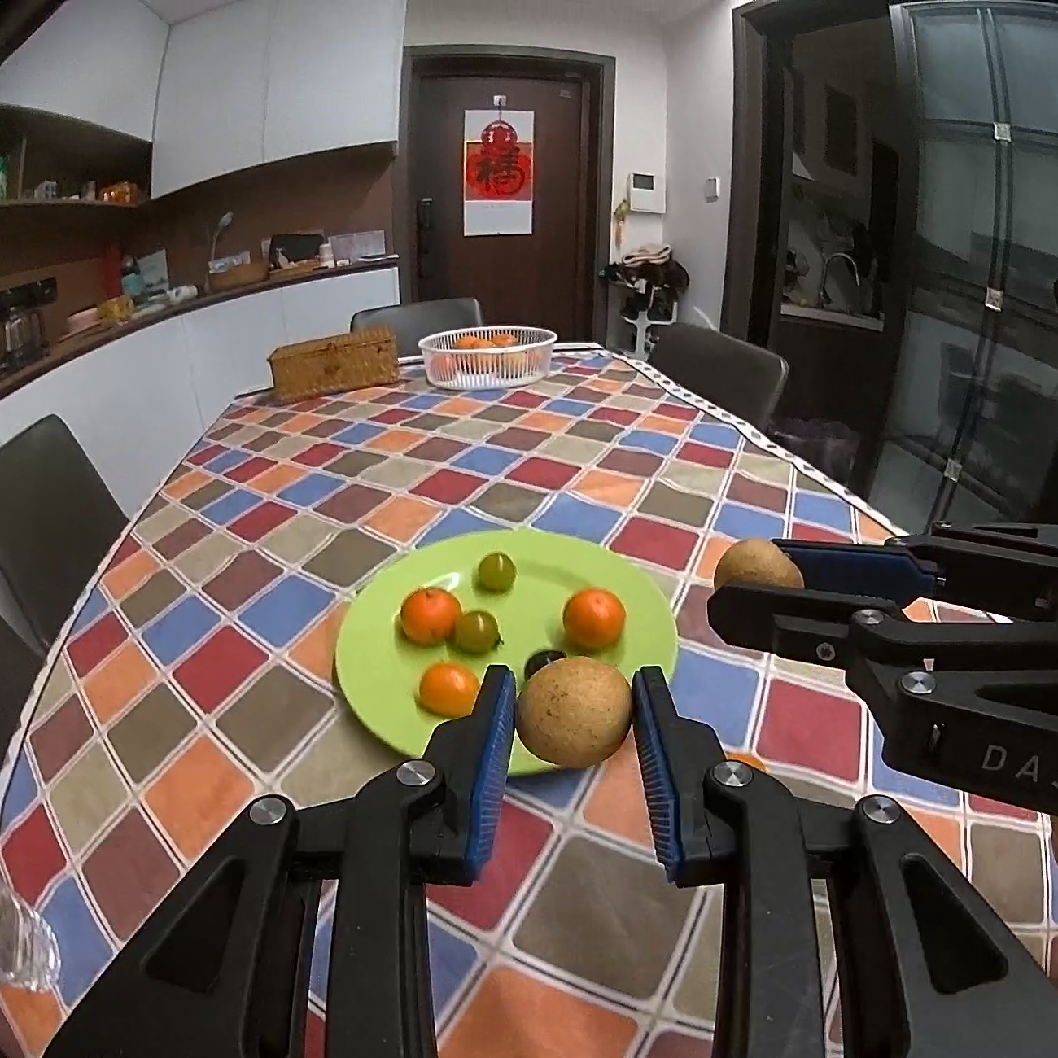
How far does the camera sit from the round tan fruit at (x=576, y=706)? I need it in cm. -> 10.9
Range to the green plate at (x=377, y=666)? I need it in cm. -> 28.8
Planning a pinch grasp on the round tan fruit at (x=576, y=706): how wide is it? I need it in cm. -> 2.7
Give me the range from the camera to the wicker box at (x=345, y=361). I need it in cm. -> 82.4
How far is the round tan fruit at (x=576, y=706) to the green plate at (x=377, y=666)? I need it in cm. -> 21.9
